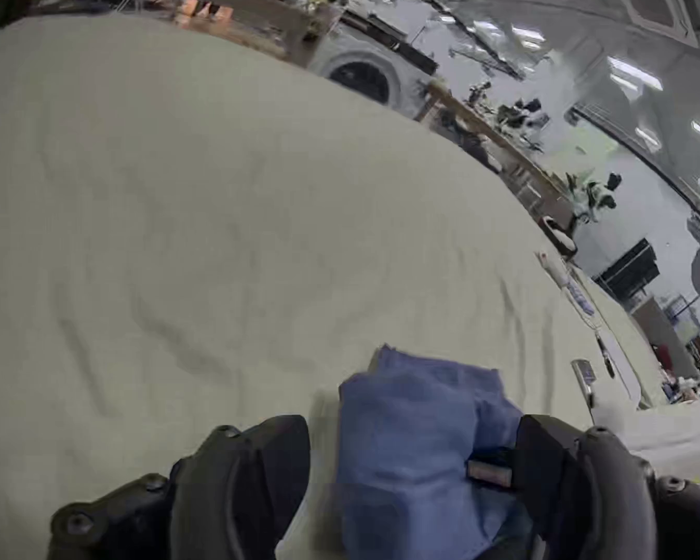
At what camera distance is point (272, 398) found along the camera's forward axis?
174 millimetres

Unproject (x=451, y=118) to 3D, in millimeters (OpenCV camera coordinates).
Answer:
(2167, -3769, 5871)

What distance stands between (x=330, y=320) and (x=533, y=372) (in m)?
0.30

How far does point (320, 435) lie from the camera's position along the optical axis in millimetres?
172

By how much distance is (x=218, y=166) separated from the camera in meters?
0.29

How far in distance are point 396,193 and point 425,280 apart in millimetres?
187

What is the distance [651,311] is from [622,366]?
304.2 cm

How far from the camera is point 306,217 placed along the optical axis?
31.0 centimetres

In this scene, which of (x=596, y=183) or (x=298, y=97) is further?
(x=596, y=183)

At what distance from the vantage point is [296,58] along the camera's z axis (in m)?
1.34

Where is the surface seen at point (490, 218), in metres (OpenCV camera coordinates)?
(0.347, -0.158, 0.673)

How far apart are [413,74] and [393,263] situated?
4.749ft

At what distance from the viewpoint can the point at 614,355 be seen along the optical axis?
54.7 centimetres

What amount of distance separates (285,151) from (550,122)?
7.62 meters

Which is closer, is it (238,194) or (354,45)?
(238,194)

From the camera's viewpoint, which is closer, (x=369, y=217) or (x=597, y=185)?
(x=369, y=217)

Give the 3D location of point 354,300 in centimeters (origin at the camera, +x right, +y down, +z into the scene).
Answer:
(0.4, 1.8, 26.7)

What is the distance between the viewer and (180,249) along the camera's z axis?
209 mm

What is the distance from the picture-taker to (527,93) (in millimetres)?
5092

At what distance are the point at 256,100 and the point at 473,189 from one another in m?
0.64

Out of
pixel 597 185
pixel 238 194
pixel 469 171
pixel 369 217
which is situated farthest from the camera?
pixel 597 185

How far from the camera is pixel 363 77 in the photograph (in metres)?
1.31

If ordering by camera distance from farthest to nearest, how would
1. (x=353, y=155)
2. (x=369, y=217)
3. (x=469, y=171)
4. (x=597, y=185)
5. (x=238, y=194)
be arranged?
1. (x=597, y=185)
2. (x=469, y=171)
3. (x=353, y=155)
4. (x=369, y=217)
5. (x=238, y=194)
